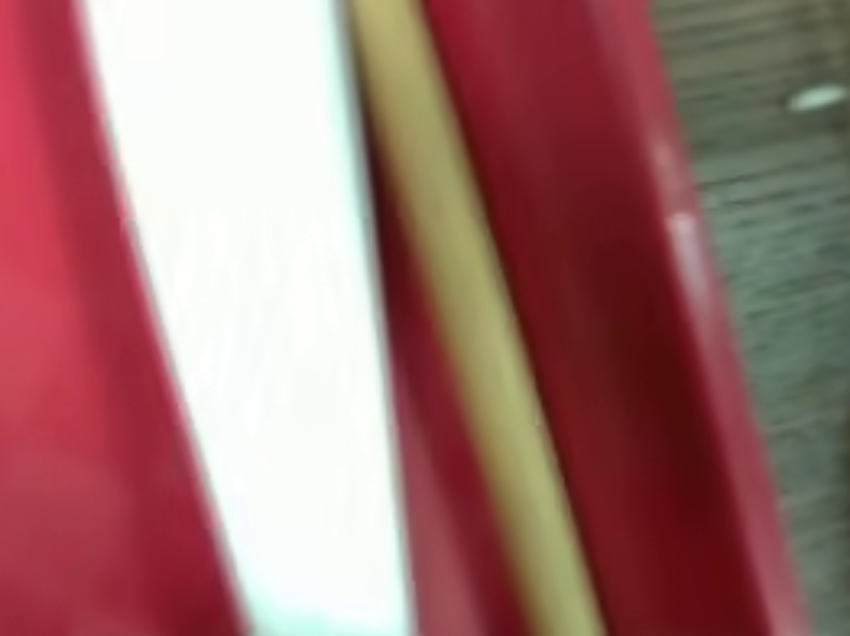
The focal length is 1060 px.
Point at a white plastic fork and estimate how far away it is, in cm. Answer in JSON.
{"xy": [248, 290], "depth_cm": 9.1}
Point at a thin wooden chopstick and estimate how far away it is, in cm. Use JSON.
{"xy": [462, 290], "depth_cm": 9.8}
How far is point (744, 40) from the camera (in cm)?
11.5
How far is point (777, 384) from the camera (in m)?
0.12
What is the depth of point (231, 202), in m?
0.09
